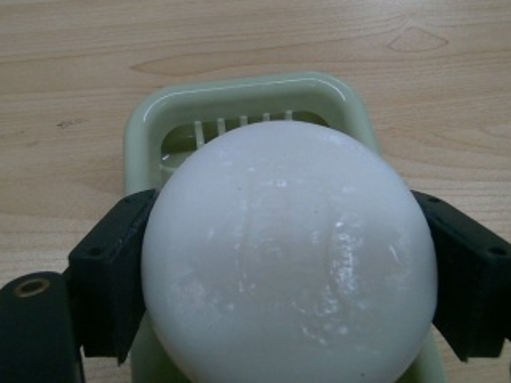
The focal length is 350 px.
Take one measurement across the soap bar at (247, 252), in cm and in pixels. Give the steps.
Real size ≈ 6.1 cm
Endpoints: (142, 252), (433, 252)
Size in the image = 433 - 142 = 291 px
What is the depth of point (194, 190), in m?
0.074
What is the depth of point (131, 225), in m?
0.076
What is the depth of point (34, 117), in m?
0.154
